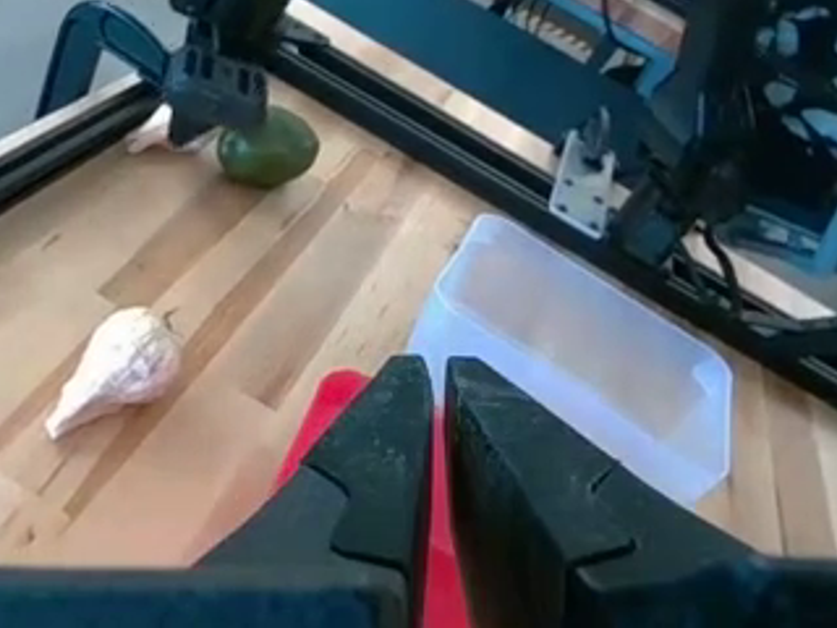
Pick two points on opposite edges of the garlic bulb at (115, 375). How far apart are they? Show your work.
Physical span ≈ 6.9 cm
Endpoints: (53, 438), (166, 325)
Span in pixels = √((166 − 53)² + (438 − 325)²) = 160 px
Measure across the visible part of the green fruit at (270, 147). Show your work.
Physical span ≈ 6.5 cm
Endpoints: (226, 171), (309, 127)
Span in pixels = √((309 − 226)² + (171 − 127)²) = 94 px
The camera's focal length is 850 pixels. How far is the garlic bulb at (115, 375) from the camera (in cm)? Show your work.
Distance from the camera = focal length × physical span ÷ span in pixels = 850 × 6.9 ÷ 160 = 36.7 cm
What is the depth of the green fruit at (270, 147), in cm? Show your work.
Distance from the camera = focal length × physical span ÷ span in pixels = 850 × 6.5 ÷ 94 = 58.8 cm
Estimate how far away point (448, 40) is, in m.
1.631
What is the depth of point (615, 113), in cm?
84.0
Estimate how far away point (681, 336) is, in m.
0.540
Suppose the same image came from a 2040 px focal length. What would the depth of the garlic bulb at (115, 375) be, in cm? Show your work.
Distance from the camera = focal length × physical span ÷ span in pixels = 2040 × 6.9 ÷ 160 = 88.0 cm
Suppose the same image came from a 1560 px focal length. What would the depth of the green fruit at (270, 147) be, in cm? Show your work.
Distance from the camera = focal length × physical span ÷ span in pixels = 1560 × 6.5 ÷ 94 = 107.9 cm
